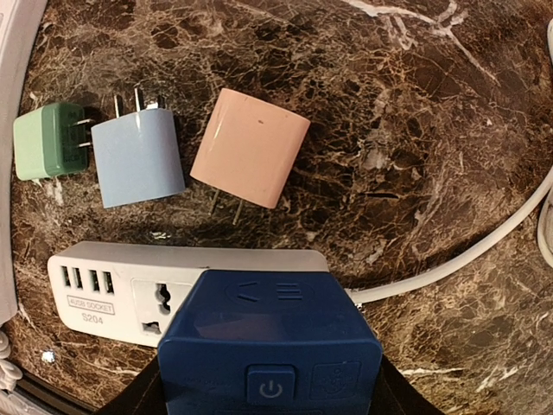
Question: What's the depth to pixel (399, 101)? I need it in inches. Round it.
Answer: Approximately 5 in

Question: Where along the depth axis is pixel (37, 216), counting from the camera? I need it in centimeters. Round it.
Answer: Approximately 17 cm

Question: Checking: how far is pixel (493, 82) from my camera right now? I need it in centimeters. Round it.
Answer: Approximately 13 cm

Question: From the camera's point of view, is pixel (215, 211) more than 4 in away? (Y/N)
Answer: Y

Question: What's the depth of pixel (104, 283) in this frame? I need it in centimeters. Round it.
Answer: Approximately 14 cm

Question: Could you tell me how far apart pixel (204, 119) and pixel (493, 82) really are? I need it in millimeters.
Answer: Approximately 171 mm

